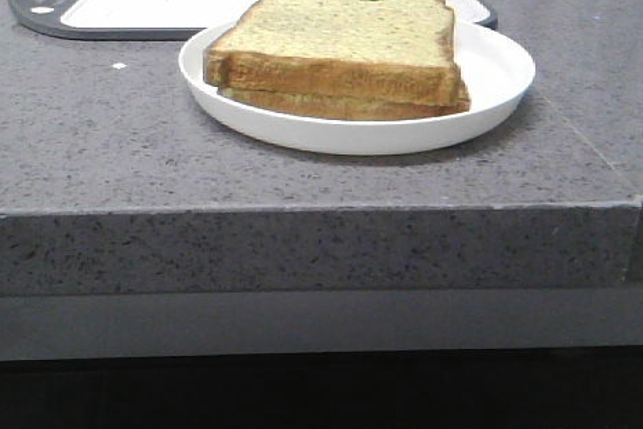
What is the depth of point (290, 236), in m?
0.27
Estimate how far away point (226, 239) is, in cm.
26.5
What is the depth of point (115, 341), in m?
0.31
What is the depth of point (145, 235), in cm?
26.3
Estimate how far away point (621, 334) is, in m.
0.32
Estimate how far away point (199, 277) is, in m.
0.27
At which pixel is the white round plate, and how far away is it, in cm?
(491, 65), 38.3 cm
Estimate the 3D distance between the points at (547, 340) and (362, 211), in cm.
12.5
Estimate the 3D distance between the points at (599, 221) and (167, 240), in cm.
16.9
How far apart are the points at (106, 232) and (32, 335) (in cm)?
8.1
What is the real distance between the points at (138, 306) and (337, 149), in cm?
11.3
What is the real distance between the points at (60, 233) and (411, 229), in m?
0.14
